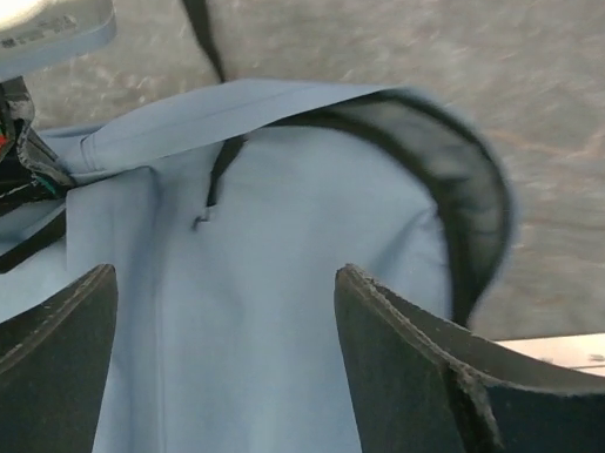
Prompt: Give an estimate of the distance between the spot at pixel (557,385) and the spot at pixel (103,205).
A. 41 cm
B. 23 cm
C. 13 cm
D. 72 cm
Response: B. 23 cm

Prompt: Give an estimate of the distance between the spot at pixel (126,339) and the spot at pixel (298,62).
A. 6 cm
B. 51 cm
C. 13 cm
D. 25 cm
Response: D. 25 cm

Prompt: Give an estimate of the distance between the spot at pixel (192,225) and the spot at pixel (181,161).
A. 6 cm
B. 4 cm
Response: B. 4 cm

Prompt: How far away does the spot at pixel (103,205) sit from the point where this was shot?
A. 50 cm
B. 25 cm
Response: B. 25 cm

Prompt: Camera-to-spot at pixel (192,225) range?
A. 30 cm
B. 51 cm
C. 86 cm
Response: A. 30 cm

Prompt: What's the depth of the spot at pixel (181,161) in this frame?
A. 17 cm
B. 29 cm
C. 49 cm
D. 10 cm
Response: B. 29 cm

